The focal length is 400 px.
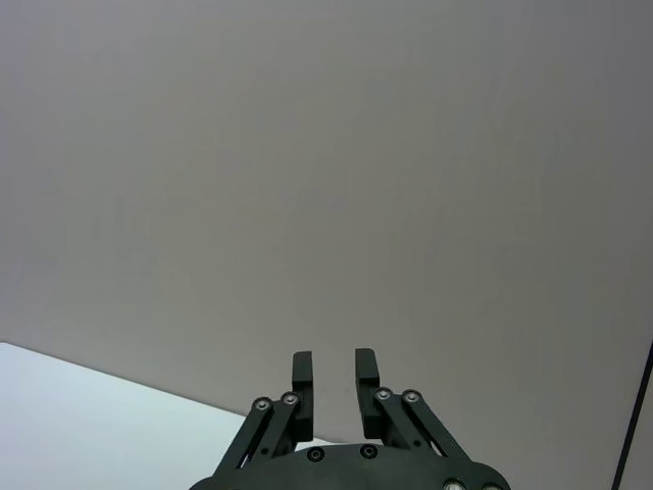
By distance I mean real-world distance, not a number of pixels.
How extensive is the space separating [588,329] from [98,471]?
408 mm

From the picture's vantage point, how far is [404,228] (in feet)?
0.99

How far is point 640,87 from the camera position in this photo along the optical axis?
8.98 inches

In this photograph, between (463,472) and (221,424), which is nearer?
(463,472)

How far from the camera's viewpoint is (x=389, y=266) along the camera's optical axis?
0.31 m

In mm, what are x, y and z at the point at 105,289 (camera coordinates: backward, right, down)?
(-446, -244, 49)

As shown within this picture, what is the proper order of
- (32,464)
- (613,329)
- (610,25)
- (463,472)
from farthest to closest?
(32,464), (613,329), (610,25), (463,472)

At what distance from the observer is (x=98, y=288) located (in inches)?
17.71

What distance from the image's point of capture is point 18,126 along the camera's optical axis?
42.5 centimetres

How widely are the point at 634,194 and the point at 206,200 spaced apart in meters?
0.32

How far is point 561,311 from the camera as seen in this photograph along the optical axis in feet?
0.90

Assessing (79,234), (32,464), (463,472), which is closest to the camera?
(463,472)

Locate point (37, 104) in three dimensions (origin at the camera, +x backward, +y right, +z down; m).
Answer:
(-0.407, -0.293, -0.144)

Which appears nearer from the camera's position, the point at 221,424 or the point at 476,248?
the point at 476,248

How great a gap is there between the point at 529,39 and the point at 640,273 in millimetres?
162

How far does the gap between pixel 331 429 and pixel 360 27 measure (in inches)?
13.46

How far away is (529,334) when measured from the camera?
28.7cm

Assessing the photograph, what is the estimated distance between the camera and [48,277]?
0.48m

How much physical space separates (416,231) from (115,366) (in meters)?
0.40

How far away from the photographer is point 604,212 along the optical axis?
25.0 centimetres

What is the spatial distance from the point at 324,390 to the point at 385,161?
214 millimetres

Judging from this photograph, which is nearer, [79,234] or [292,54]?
[292,54]

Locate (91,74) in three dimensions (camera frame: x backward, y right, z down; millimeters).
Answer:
(-372, -217, -160)
